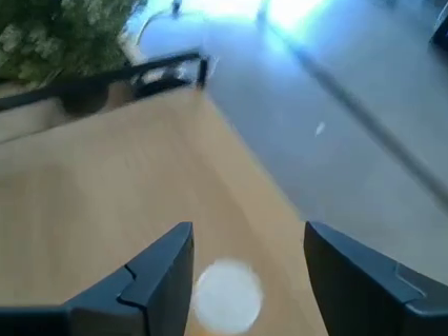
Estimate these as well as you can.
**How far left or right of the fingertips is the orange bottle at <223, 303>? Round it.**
For the orange bottle at <223, 303>: 0.01 meters to the left.

